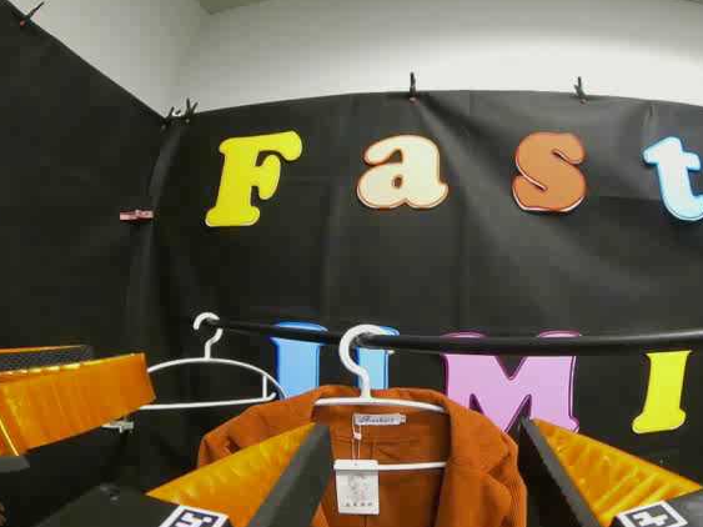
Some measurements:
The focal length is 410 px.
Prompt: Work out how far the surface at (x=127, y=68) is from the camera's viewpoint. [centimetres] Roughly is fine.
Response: Around 138 centimetres

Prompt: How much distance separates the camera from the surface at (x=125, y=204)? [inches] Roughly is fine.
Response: Around 40 inches

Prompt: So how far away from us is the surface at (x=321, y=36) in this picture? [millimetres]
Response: Around 1565 millimetres

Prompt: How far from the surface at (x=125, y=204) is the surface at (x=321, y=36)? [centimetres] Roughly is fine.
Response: Around 123 centimetres

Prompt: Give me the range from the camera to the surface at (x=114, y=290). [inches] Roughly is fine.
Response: Around 38 inches

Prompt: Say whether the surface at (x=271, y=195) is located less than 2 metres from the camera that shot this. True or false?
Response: True

